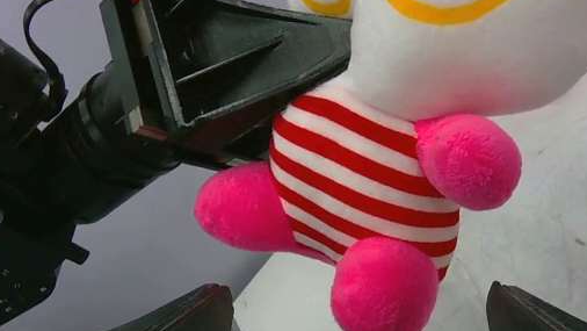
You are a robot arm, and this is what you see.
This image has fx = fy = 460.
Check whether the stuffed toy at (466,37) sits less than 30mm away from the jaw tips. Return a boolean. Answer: false
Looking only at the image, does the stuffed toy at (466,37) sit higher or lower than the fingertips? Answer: higher
